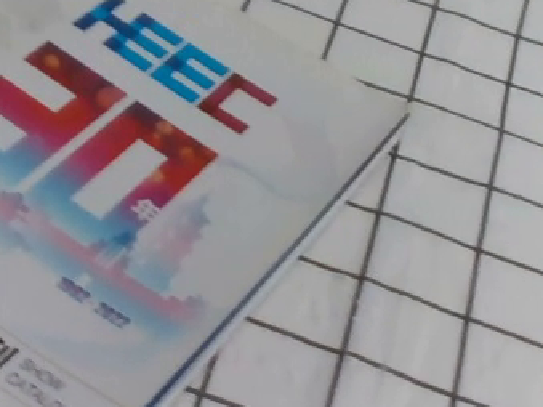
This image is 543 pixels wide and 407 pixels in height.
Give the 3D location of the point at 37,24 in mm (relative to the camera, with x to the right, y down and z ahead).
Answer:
(-114, -87, 471)

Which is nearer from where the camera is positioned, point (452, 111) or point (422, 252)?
point (422, 252)

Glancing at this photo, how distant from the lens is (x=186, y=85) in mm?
470

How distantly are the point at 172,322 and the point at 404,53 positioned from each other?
22.0cm

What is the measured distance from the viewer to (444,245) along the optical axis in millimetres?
445

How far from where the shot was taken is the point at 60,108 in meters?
0.443

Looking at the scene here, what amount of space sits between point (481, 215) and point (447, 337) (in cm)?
7.5

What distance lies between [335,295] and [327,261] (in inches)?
0.69

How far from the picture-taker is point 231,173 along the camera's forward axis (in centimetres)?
44.1

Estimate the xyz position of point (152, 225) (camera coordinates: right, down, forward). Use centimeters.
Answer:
(-5.1, 0.9, 41.3)

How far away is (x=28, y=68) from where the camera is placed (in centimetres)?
45.3

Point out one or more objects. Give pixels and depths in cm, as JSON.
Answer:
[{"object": "book", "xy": [42, 204], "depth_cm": 40.7}]

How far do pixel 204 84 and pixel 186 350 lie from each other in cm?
15.1

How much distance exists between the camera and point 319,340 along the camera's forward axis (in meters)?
0.399

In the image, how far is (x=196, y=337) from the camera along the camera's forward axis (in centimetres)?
38.3

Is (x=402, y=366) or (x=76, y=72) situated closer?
(x=402, y=366)

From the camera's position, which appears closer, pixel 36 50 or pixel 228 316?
pixel 228 316

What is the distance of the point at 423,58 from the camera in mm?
524
